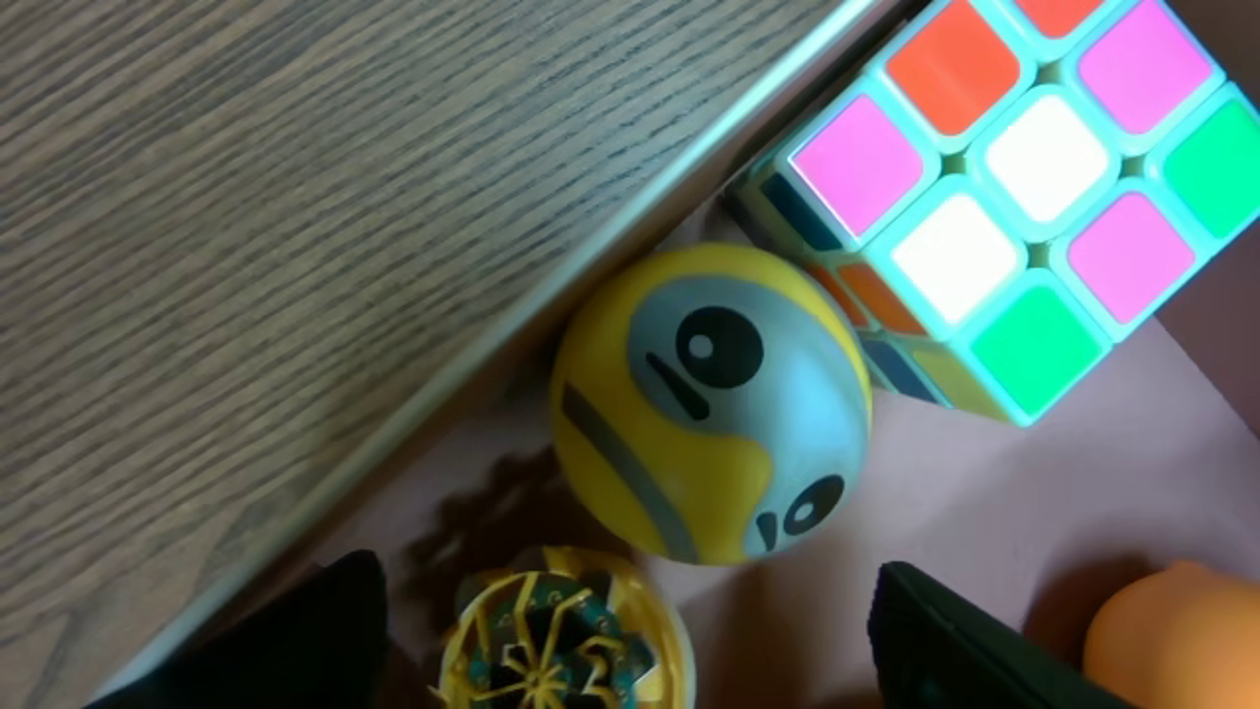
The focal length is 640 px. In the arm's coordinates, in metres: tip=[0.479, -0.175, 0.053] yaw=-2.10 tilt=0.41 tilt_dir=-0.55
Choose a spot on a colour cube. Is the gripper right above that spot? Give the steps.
Colour cube: pixel (1012, 188)
Spot straight below the gripper: (626, 486)
Offset right in the image ~ 0.056 m
Offset up in the image ~ 0.059 m
Image right, in the arm's axes = (cos(yaw), sin(yaw)) = (cos(-2.10), sin(-2.10)) = (-0.505, -0.863)
Image up, in the arm's axes = (-sin(yaw), cos(yaw)) = (0.863, -0.505)
Move = offset right * image right + offset up * image up = 0.056 * (-0.505, -0.863) + 0.059 * (0.863, -0.505) = (0.023, -0.078) m
New position = tip + move = (0.479, -0.175) + (0.023, -0.078) = (0.502, -0.253) m
Length of the move = sqrt(0.023**2 + (-0.078)**2) = 0.081 m
Lined up (within 0.02 m)? 0.081 >= 0.02, so no
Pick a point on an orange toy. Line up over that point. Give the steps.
Orange toy: pixel (1174, 629)
Spot straight below the gripper: (626, 486)
Offset right in the image ~ 0.116 m
Offset up in the image ~ -0.025 m
Image right, in the arm's axes = (cos(yaw), sin(yaw)) = (cos(-2.10), sin(-2.10)) = (-0.505, -0.863)
Image up, in the arm's axes = (-sin(yaw), cos(yaw)) = (0.863, -0.505)
Move = offset right * image right + offset up * image up = 0.116 * (-0.505, -0.863) + (-0.025) * (0.863, -0.505) = (-0.080, -0.087) m
New position = tip + move = (0.479, -0.175) + (-0.080, -0.087) = (0.399, -0.262) m
Length of the move = sqrt((-0.080)**2 + (-0.087)**2) = 0.118 m
Lined up before moving (within 0.02 m)? 0.118 >= 0.02, so no
